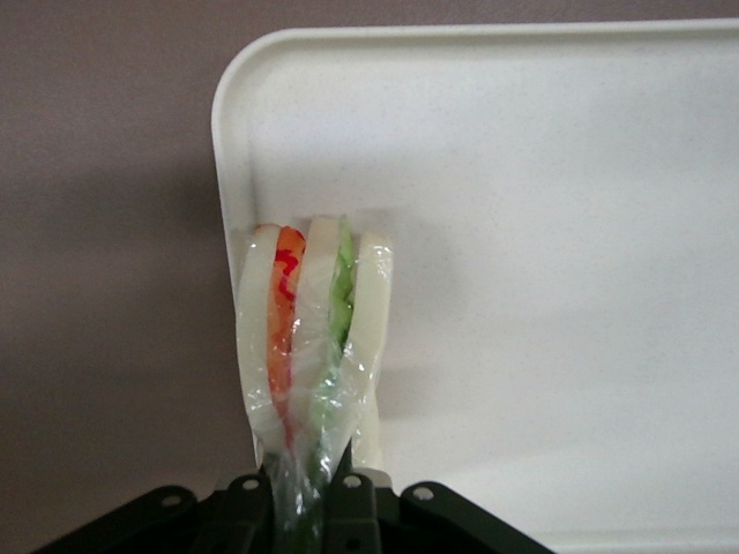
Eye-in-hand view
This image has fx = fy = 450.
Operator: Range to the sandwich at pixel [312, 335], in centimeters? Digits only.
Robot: 13.4
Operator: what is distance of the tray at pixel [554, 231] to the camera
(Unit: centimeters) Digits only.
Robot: 19.4
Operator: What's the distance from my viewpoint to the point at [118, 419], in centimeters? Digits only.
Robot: 22.1
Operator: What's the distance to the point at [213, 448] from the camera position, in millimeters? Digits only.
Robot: 227
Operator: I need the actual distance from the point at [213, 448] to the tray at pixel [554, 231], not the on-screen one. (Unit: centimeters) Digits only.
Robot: 19.5
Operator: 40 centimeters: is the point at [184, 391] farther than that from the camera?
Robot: no
